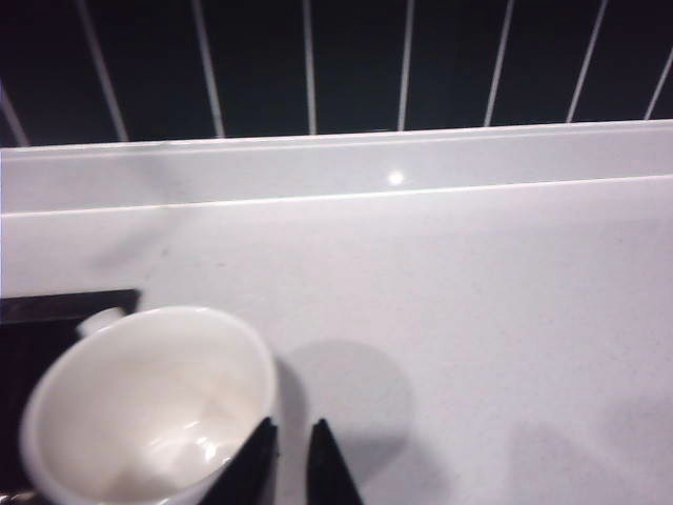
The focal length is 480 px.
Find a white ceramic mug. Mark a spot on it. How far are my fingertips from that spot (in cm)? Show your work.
Where the fingertips would meet: pixel (297, 437), depth ≈ 9.6 cm
White ceramic mug: pixel (137, 420), depth ≈ 22.3 cm
Ahead = object depth - fingertip depth = 22.3 - 9.6 = 12.7 cm
Right of the fingertips ≈ -8.6 cm
Down from the fingertips ≈ 4.1 cm
Distance = sqrt(ahead^2 + right^2 + down^2) = sqrt(12.7^2 + (-8.6)^2 + 4.1^2) = 15.9 cm
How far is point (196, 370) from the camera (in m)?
0.223
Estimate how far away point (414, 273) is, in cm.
35.9
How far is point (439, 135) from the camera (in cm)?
42.0
